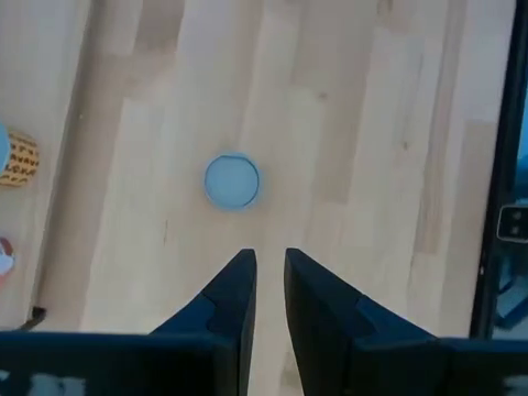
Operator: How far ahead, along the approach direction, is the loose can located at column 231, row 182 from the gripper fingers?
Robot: 0.281 m
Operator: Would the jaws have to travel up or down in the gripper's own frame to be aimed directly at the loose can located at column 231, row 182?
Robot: down
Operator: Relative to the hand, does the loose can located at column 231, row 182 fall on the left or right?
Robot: left
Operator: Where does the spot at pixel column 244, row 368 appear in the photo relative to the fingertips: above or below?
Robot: below
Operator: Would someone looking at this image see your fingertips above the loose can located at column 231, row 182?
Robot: no
